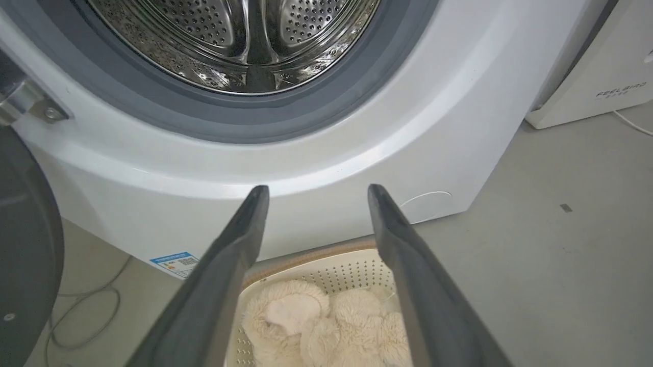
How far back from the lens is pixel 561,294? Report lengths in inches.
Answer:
16.2 inches.
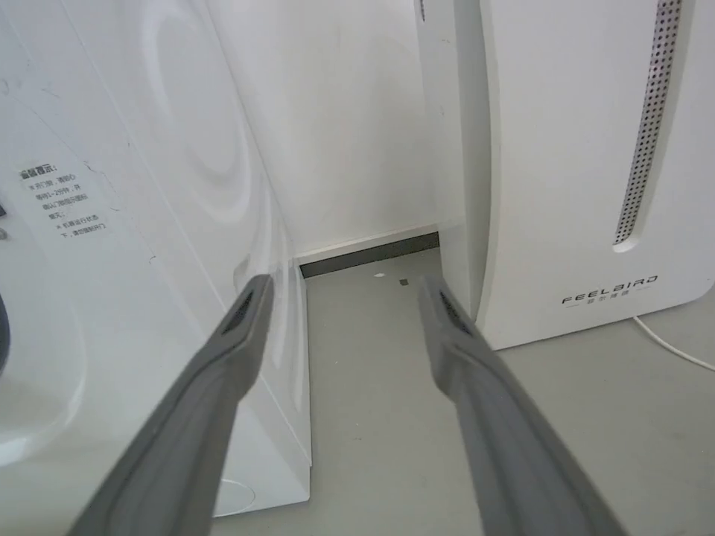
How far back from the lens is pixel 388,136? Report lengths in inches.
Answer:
28.2 inches.
